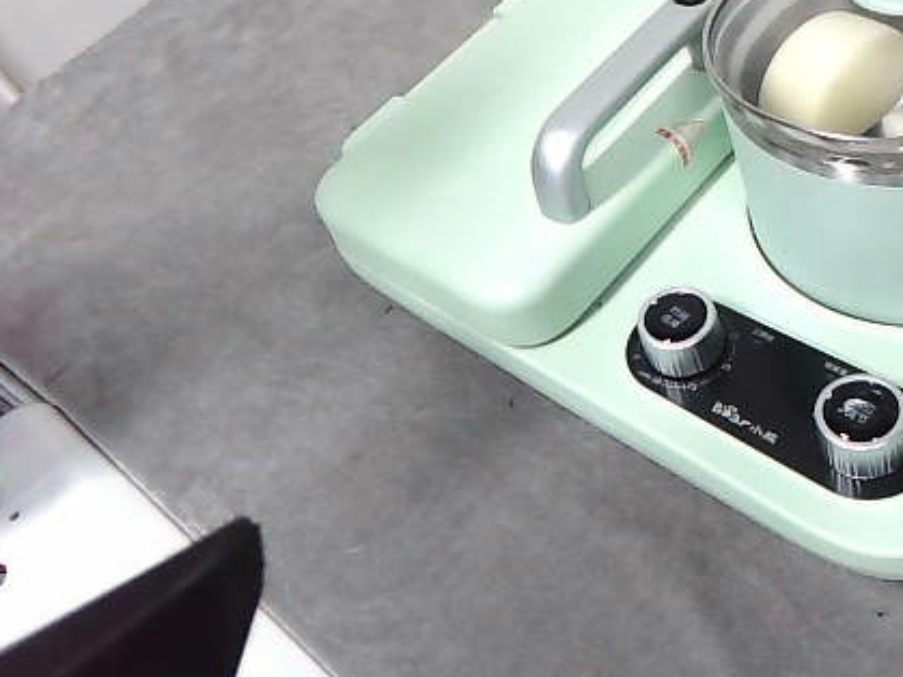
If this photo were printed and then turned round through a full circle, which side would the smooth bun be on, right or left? right
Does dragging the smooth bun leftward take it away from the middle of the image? no
